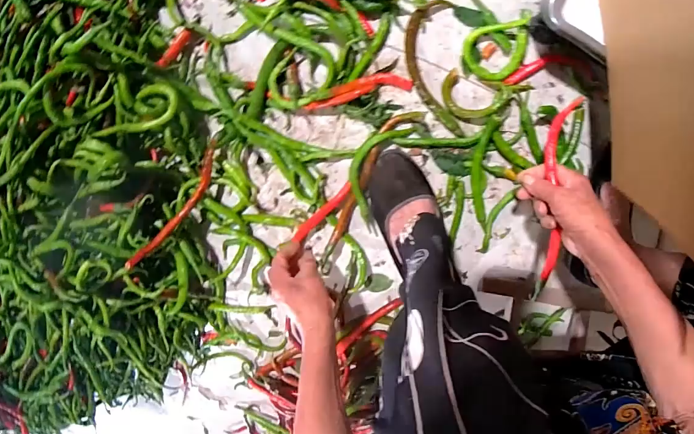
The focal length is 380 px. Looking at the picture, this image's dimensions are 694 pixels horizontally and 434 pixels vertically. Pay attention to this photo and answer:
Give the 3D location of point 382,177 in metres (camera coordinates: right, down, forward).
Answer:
(0.045, -0.051, 0.488)

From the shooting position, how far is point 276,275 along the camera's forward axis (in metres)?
0.490

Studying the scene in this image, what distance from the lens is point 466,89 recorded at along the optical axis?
0.450 metres

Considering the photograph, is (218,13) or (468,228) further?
(468,228)

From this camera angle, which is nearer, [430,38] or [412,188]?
[430,38]

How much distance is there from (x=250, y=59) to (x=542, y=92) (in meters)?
0.392

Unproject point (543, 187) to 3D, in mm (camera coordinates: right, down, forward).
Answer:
(208, -37, 364)

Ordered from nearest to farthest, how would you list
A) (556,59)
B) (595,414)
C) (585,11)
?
(595,414) < (585,11) < (556,59)

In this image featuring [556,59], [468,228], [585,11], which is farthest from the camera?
[468,228]

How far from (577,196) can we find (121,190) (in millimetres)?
569

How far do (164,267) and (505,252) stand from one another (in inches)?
22.06

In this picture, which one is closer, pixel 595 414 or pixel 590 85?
pixel 595 414

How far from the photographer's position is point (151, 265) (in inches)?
22.41

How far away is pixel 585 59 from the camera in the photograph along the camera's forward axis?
0.402m

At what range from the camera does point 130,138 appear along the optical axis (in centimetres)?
48.2

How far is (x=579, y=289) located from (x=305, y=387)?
47.1 centimetres

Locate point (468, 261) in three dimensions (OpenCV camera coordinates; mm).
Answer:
(186, 67, 555)

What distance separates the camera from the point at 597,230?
0.995 feet

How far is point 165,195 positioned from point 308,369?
1.162 ft

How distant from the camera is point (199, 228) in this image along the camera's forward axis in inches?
22.72

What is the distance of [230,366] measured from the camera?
0.735 meters

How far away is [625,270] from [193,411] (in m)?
0.983

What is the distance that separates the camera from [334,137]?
0.505 metres
